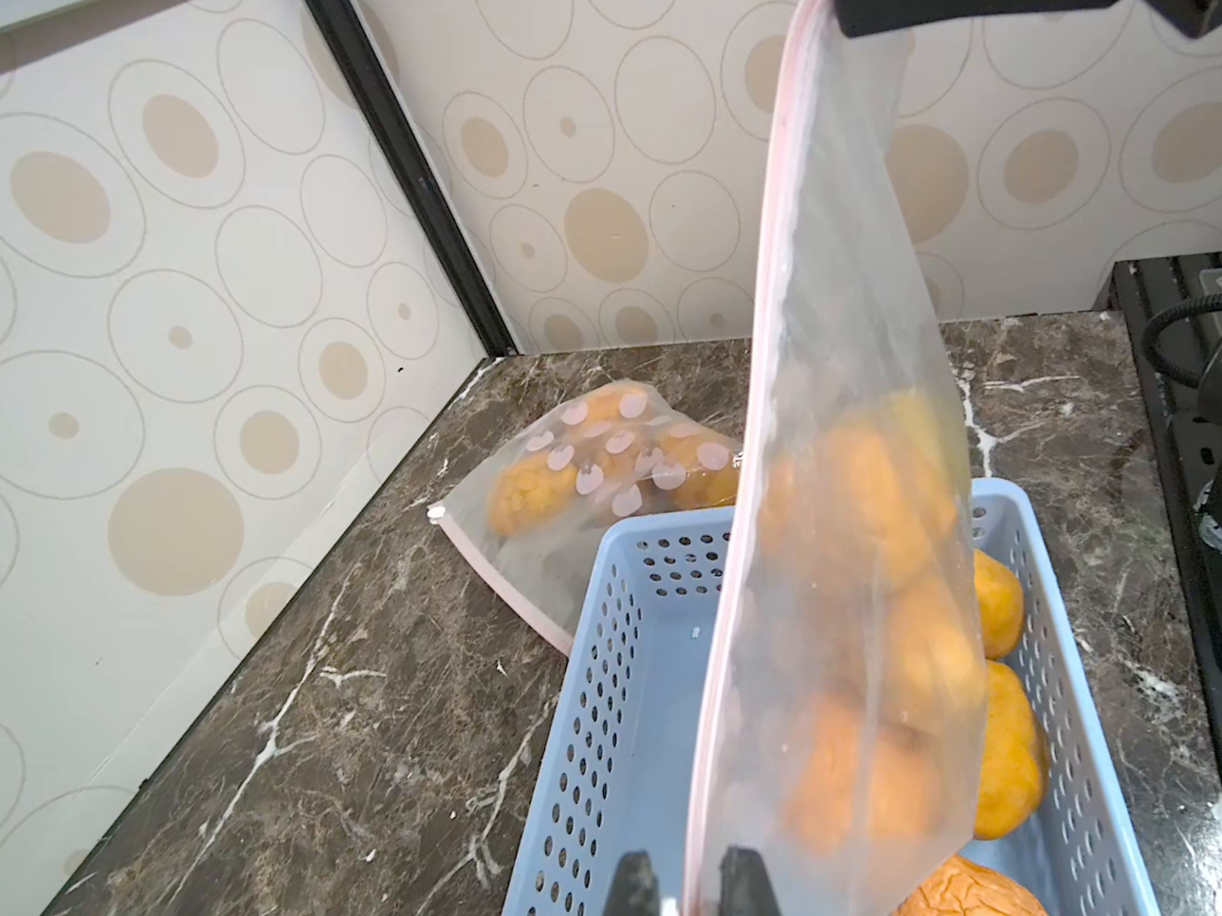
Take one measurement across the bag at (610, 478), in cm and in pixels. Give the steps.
Actual span: about 20.0 cm
Edges: (492, 587), (680, 414)
Span in pixels = sqrt((680 - 492)^2 + (587 - 414)^2) = 255 px
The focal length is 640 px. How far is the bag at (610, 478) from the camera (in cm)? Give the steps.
Depth = focal length * actual span / span in pixels = 640 * 20.0 / 255 = 50.2 cm
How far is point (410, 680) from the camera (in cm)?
50.2
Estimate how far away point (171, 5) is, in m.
0.54
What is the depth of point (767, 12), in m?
0.55
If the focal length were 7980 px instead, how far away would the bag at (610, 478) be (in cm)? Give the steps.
Depth = focal length * actual span / span in pixels = 7980 * 20.0 / 255 = 625.9 cm
